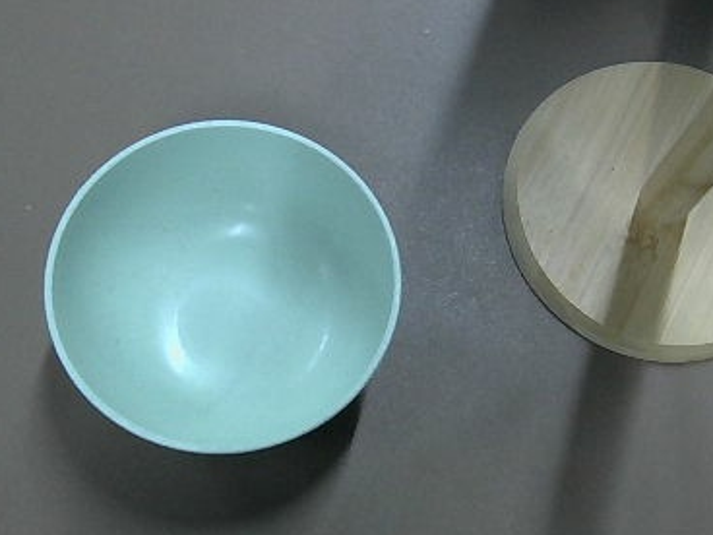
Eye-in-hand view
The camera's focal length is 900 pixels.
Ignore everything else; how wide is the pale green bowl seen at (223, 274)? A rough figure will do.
0.13 m.

